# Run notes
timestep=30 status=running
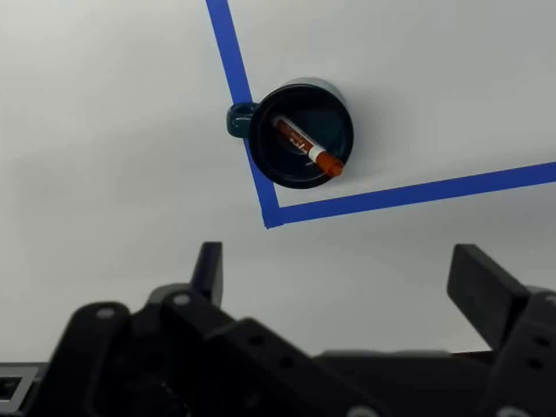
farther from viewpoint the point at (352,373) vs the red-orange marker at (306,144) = red-orange marker at (306,144)
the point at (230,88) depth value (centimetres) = 49.2
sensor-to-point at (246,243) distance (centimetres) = 57.4
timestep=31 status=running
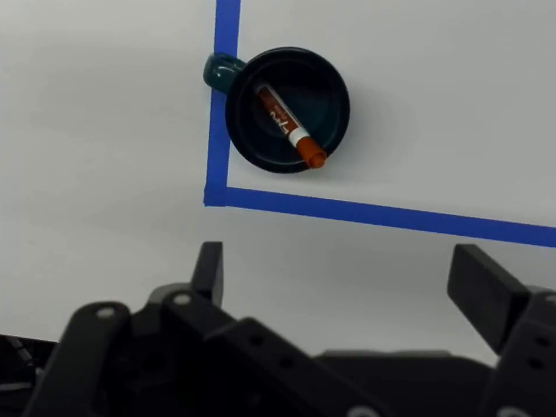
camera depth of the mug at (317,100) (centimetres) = 41.7
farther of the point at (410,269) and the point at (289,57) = point at (410,269)
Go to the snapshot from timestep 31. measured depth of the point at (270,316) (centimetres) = 53.3
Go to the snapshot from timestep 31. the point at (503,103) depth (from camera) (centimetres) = 42.3
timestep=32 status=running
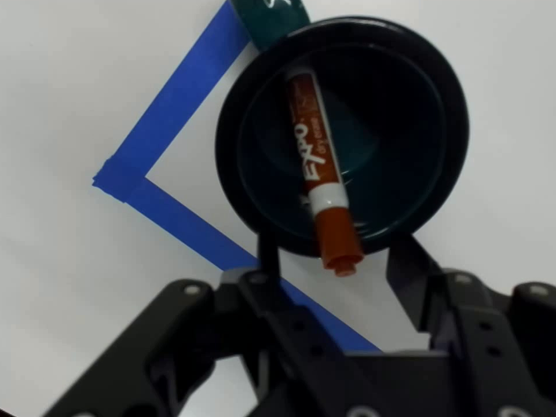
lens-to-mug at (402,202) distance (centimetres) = 20.0
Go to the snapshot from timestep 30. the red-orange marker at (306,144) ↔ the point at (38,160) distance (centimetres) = 38.2
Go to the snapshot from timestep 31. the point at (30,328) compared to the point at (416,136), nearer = point at (416,136)
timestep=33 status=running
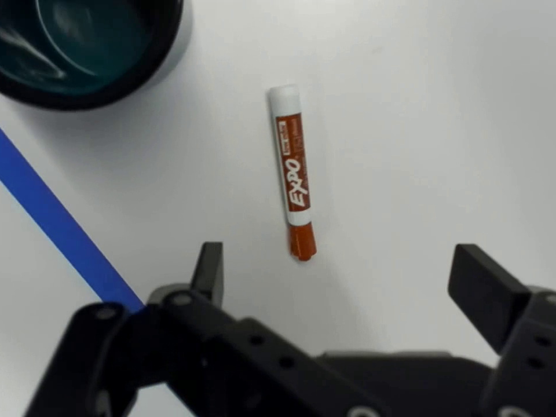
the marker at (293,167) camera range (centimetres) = 27.8
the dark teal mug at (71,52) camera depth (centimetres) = 24.2
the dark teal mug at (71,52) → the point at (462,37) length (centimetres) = 23.9
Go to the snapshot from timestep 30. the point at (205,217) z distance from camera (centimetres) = 56.7
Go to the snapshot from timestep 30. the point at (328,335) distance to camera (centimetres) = 61.6
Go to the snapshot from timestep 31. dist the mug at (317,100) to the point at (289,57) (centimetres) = 8.8
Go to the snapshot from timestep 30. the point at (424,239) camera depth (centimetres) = 53.1
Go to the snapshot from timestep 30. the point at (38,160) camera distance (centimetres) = 56.5
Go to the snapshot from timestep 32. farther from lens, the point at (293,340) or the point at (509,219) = point at (509,219)
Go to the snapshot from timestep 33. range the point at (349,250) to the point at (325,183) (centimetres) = 5.3
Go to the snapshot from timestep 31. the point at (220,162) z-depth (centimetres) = 46.3
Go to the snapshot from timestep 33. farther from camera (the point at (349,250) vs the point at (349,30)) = point at (349,250)
